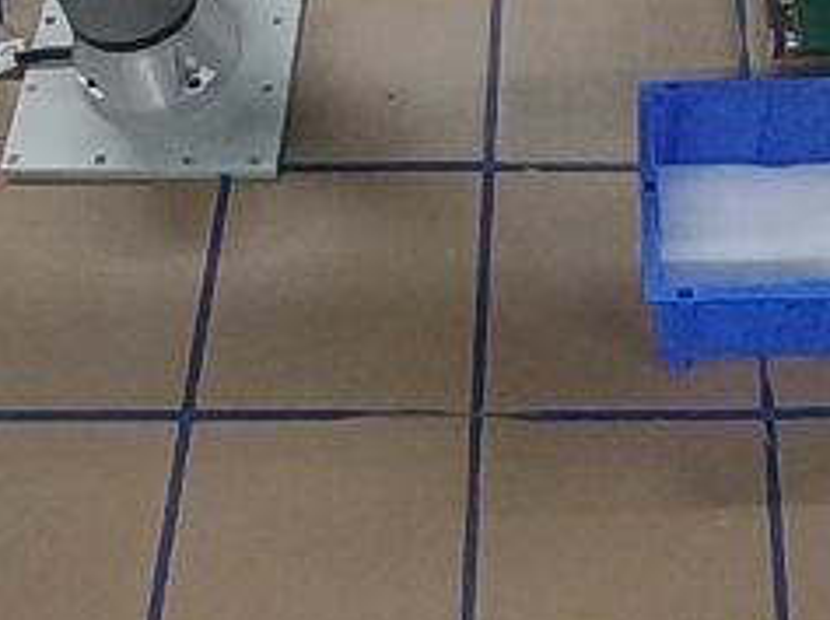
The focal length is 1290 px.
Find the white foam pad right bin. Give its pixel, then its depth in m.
(744, 222), 1.116 m
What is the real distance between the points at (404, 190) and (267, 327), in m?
0.172
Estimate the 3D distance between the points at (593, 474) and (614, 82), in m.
0.383
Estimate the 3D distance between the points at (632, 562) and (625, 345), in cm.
18.4
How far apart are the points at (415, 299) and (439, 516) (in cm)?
19.5
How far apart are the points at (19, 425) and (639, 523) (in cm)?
51.3
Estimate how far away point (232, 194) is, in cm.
116.9
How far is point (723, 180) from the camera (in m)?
1.133
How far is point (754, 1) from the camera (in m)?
1.245
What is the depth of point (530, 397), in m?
1.067
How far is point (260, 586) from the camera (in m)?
0.995
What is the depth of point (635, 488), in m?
1.029
